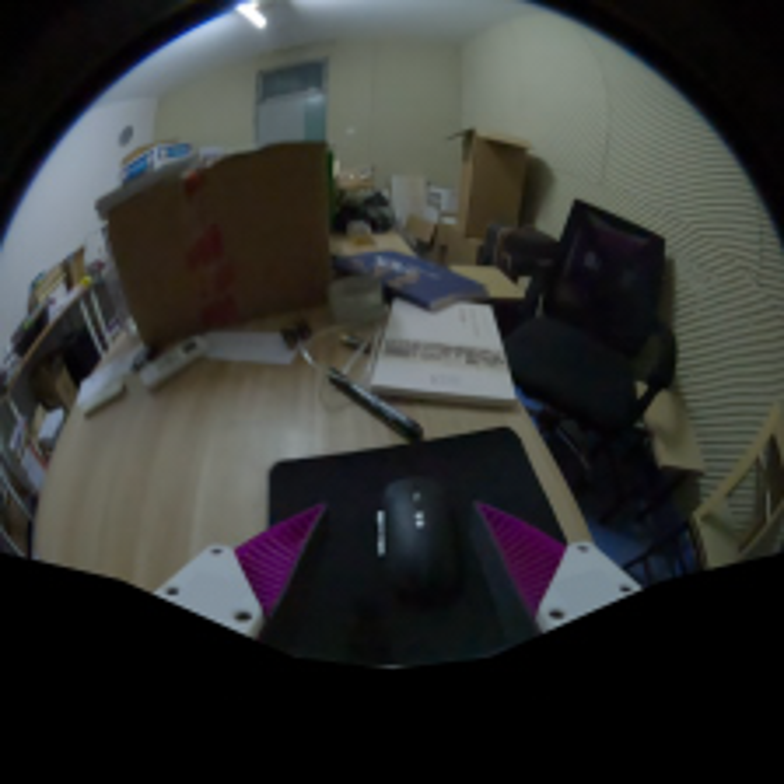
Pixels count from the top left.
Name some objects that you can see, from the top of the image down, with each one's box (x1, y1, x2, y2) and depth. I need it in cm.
- cardboard box: [452, 130, 528, 238]; 146.0 cm
- cardboard box: [108, 144, 332, 346]; 40.3 cm
- black office chair: [504, 200, 676, 476]; 96.6 cm
- cardboard box: [406, 217, 483, 266]; 228.9 cm
- blue book: [332, 252, 486, 312]; 55.6 cm
- white book: [371, 298, 518, 406]; 40.1 cm
- white paper sheet: [203, 332, 298, 364]; 44.2 cm
- white power strip: [140, 336, 206, 388]; 38.2 cm
- black pen: [329, 368, 424, 441]; 31.9 cm
- black mouse pad: [262, 427, 564, 665]; 18.8 cm
- black computer mouse: [382, 476, 462, 606]; 19.3 cm
- white power strip: [154, 546, 262, 637]; 7.0 cm

